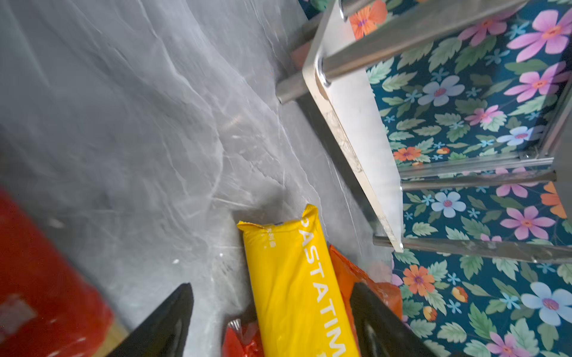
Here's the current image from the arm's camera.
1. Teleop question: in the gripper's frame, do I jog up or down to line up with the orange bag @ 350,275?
down
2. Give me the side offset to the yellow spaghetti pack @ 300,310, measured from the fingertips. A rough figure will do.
right: 2 centimetres
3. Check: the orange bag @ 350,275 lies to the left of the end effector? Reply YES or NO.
NO
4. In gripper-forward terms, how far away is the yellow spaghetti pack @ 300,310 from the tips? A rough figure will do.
approximately 4 centimetres
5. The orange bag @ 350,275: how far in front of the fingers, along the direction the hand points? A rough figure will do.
approximately 15 centimetres
